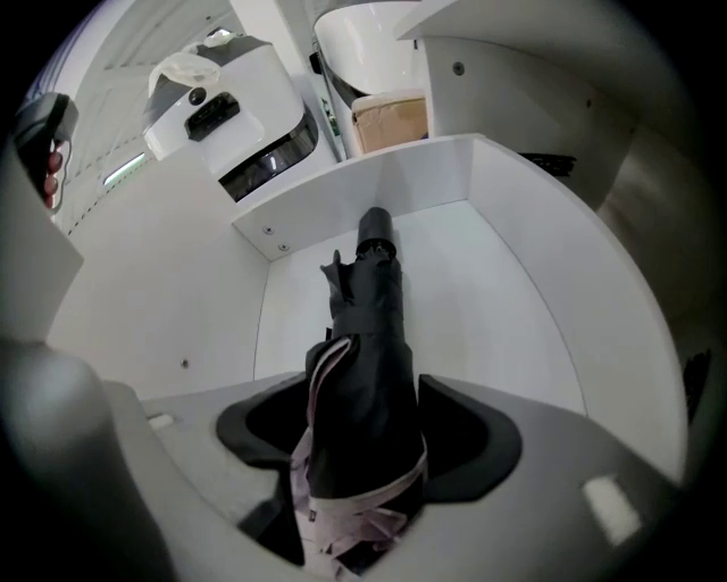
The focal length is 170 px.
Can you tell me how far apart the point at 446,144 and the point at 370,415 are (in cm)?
25.0

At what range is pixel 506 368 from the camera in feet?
0.37

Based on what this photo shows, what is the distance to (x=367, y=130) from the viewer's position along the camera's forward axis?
22.5cm

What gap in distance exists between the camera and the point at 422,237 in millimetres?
195

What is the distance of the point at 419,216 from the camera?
0.21m

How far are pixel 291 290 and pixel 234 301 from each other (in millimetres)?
70

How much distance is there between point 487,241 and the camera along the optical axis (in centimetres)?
16.9

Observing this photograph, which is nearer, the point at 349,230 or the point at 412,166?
the point at 412,166

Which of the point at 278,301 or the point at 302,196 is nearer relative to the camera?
the point at 302,196

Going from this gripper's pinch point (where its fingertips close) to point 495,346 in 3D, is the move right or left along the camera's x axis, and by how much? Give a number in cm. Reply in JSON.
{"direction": "right", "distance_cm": 12.2}

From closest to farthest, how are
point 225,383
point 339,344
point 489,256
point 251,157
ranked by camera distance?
point 339,344 → point 225,383 → point 489,256 → point 251,157

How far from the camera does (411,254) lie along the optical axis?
0.19m

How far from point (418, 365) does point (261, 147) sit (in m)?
0.67

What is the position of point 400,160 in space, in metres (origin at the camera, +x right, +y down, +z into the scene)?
(0.038, -0.136, 0.156)

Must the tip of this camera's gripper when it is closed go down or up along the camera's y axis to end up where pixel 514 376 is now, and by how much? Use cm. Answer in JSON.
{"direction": "down", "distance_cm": 2.2}

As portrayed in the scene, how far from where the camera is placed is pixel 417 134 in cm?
22.6

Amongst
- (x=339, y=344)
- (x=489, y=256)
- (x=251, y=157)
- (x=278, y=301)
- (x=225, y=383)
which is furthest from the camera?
(x=251, y=157)

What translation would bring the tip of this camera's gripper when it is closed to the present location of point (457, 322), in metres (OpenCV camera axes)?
(0.091, -0.022, 0.037)

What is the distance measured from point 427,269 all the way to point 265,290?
21.4 centimetres

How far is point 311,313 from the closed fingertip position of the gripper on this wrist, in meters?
0.10

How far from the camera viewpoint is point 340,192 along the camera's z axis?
0.583ft

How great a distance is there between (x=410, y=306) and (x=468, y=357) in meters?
0.07

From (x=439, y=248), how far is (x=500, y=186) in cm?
9.0

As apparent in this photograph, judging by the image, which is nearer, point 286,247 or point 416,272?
point 416,272

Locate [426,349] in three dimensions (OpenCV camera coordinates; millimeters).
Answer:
(54, 53, 141)

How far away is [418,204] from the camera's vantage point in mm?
205

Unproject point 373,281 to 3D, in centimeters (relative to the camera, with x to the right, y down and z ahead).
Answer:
(0.6, -0.5, 11.6)
